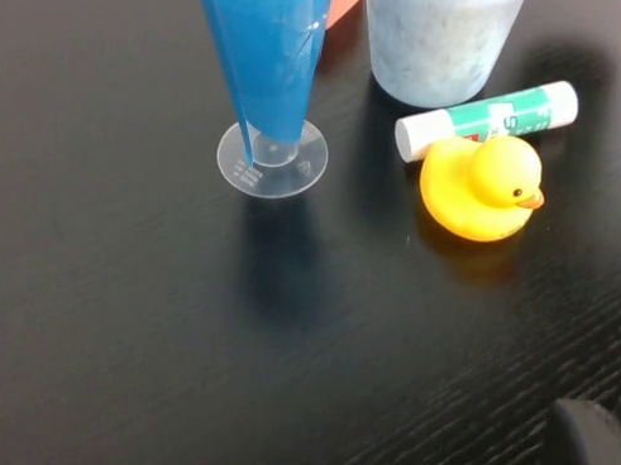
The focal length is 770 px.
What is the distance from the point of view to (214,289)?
0.337 meters

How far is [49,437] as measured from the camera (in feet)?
0.970

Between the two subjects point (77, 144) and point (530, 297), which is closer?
point (530, 297)

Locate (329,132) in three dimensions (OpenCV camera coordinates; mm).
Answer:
(10, -52, 397)

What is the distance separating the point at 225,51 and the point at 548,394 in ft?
0.614

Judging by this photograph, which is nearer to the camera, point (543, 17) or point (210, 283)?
point (210, 283)

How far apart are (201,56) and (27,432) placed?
0.747 feet

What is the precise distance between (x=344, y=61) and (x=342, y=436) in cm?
22.0

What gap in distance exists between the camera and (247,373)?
31.1 centimetres

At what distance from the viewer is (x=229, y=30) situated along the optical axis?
0.970 ft

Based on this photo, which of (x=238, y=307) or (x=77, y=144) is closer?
(x=238, y=307)

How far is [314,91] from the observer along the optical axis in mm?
415

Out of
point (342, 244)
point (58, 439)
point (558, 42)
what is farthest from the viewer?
point (558, 42)

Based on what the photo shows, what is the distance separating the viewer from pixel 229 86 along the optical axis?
1.106ft

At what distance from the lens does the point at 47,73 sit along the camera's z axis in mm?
425

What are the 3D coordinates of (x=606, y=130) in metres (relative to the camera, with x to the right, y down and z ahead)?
(0.149, -0.051, 0.393)

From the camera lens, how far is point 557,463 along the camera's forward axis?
0.307 ft

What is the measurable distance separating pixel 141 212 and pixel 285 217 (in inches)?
2.68

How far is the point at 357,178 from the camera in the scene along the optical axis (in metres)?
0.376

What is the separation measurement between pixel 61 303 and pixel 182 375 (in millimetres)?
66

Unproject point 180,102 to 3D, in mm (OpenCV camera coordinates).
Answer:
(-69, -68, 411)

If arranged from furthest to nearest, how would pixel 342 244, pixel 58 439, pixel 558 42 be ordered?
1. pixel 558 42
2. pixel 342 244
3. pixel 58 439

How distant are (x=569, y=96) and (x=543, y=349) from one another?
5.43 inches
